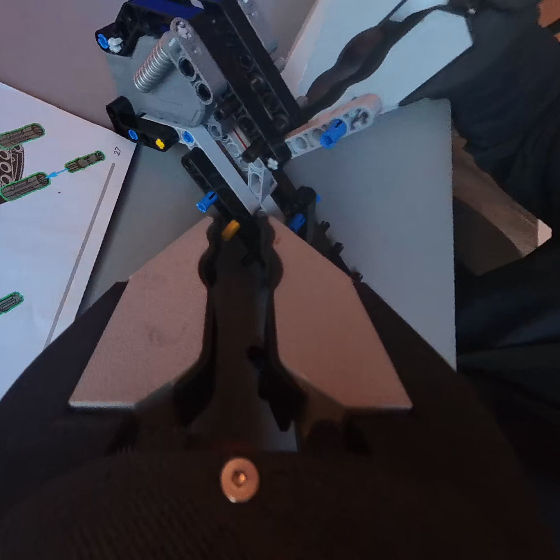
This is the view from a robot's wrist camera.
> does the lego model at x=211, y=78 exceed 20 cm in distance from the camera
Reply YES or NO.
NO
> does the point at x=352, y=84 exceed 33 cm in distance from the camera
Reply YES or NO.
NO
> does the point at x=53, y=201 exceed 5 cm in distance from the camera
Reply YES or NO.
YES
> does the point at x=521, y=406 exceed 20 cm in distance from the camera
Reply YES or NO.
YES
> does the point at x=218, y=18 exceed 20 cm in distance from the camera
Reply YES or NO.
NO
> does the point at x=207, y=501 exceed 10 cm in distance from the camera
Reply YES or NO.
NO
> Would you say the point at x=373, y=176 or the point at x=492, y=381 is farther from the camera?
The point at x=492, y=381
> Please estimate how far the lego model at x=211, y=78 lies from the point at x=373, y=176.
16.1 cm
